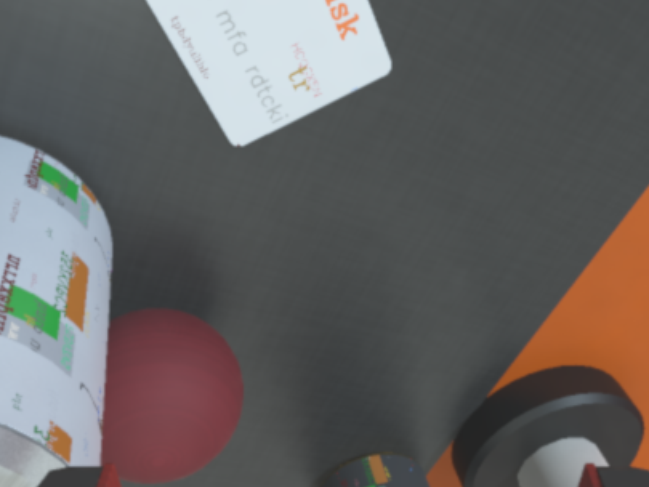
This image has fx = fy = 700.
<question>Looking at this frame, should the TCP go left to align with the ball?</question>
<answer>yep</answer>
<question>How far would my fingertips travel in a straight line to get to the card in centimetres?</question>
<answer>14.0 centimetres</answer>
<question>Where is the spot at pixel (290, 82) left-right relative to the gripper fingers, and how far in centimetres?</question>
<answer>left: 1.7 centimetres</answer>
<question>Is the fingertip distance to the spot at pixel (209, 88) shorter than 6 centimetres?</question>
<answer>nope</answer>
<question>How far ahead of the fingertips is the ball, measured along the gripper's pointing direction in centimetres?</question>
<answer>8.0 centimetres</answer>
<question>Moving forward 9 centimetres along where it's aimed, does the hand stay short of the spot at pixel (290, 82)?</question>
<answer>yep</answer>
